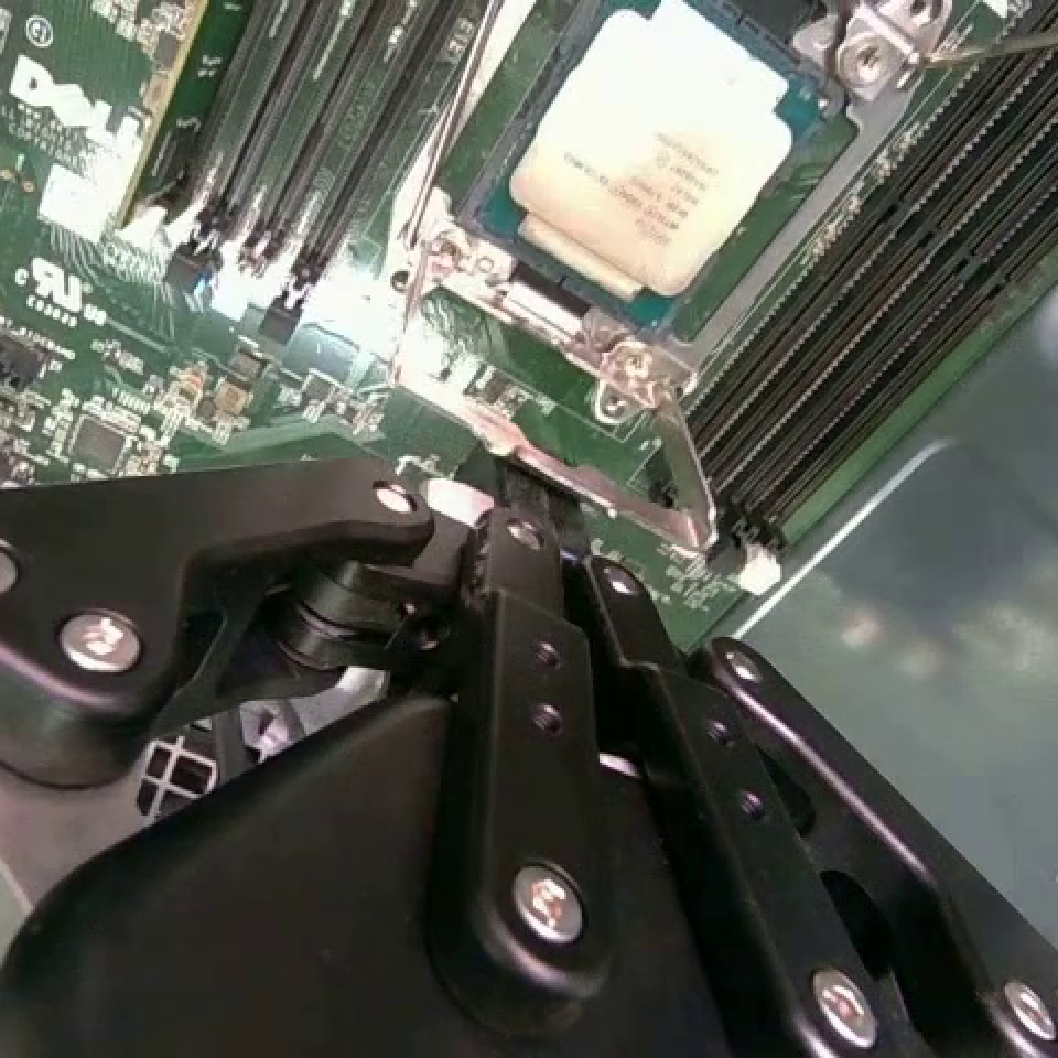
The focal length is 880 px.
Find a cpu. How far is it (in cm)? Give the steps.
Location: (657, 166)
Endpoints: (560, 91), (745, 214)
Size in the image = √((745 − 560)² + (214 − 91)²) = 222 px
Physical size ≈ 4.4 cm
Depth = focal length × physical size ÷ size in the image = 880 × 4.4 ÷ 222 = 17.4 cm
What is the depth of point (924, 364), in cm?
19.6
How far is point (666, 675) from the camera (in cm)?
10.1
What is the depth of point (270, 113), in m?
0.170
